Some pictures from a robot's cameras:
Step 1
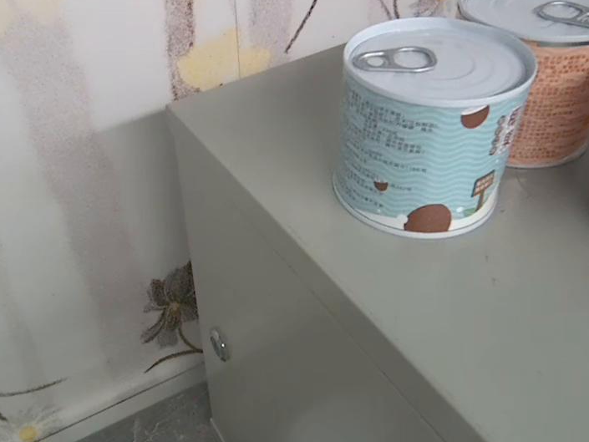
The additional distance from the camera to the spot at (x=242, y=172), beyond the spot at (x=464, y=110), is 0.070 metres.
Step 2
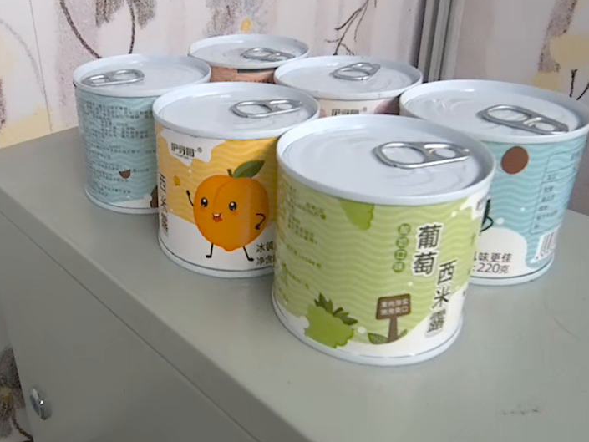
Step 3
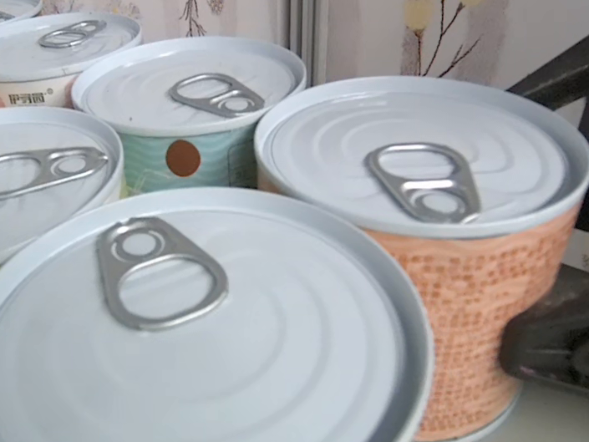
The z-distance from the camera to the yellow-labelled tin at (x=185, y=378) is 0.080 metres.
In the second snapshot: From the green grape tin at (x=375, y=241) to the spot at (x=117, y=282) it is 0.117 metres.
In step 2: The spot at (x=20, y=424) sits 0.566 metres from the camera.
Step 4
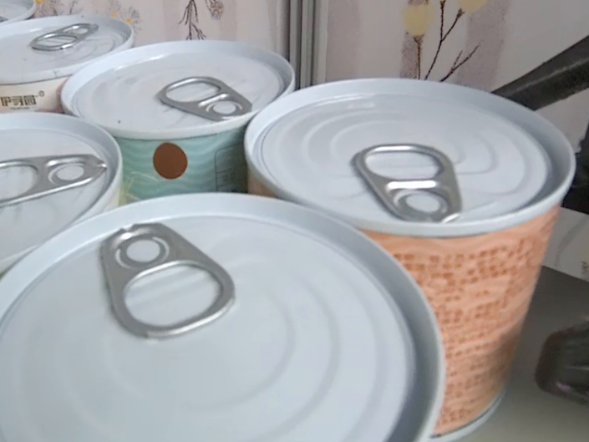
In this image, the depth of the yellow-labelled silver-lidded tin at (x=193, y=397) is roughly 0.078 metres.
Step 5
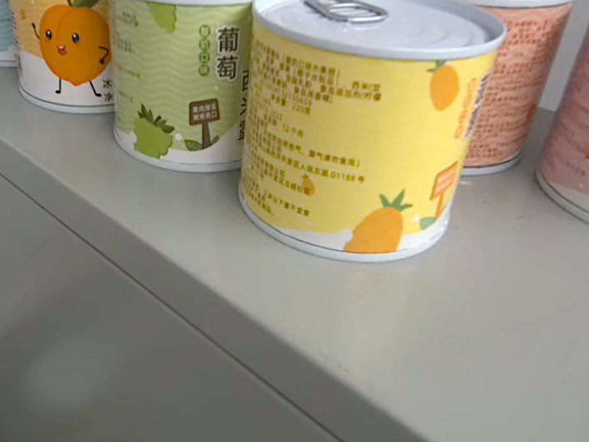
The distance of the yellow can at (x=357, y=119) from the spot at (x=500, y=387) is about 0.072 metres.
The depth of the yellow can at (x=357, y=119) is 0.157 metres.
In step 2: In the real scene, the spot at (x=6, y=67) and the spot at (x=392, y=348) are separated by 0.410 metres, point to point.
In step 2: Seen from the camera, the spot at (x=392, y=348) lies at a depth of 0.204 metres.
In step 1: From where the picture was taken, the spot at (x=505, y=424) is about 0.192 metres away.
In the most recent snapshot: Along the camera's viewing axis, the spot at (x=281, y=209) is 0.179 metres out.
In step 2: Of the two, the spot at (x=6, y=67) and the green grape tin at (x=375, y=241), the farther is the spot at (x=6, y=67).
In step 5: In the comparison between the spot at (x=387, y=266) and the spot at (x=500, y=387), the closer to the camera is the spot at (x=500, y=387).
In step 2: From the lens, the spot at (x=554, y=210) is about 0.248 metres away.
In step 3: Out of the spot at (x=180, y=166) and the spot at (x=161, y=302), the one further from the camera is the spot at (x=180, y=166).
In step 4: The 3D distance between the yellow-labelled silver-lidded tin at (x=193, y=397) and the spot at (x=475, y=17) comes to 0.707 metres.
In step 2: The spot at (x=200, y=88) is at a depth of 0.271 metres.
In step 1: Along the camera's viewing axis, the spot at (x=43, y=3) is 0.376 metres out.
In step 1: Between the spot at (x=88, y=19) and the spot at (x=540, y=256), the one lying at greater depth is the spot at (x=88, y=19).
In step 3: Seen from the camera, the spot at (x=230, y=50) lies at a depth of 0.197 metres.
